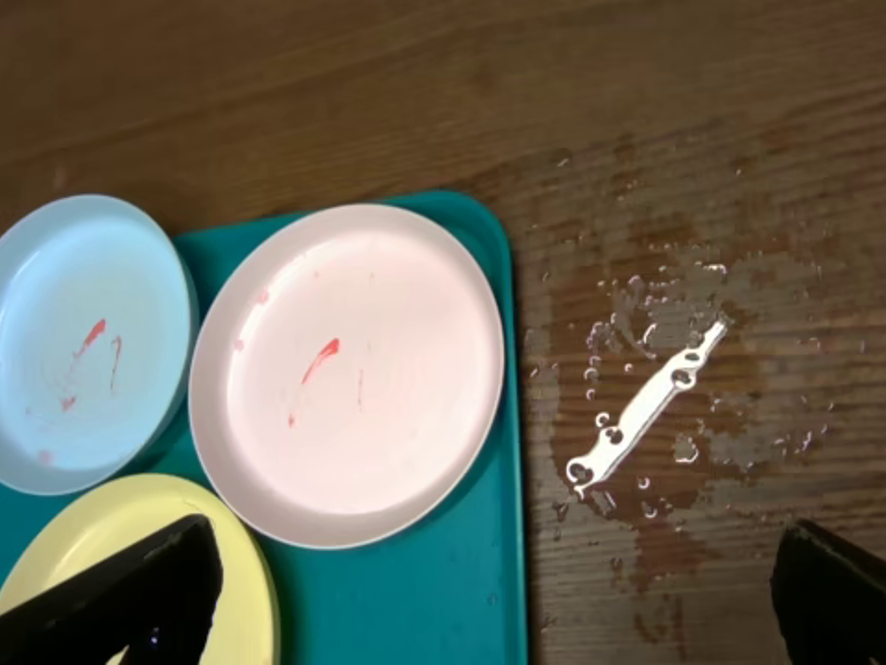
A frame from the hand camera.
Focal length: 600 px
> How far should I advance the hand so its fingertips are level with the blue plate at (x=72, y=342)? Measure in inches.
Approximately 10.8 in.
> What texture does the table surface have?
Brown wood grain
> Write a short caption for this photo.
Three pastel plates sit on a teal tray beside spilled liquid on a wooden table.
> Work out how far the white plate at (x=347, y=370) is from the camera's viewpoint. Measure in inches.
Depth: 13.2 in.
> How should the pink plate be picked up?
Grip it by the rim
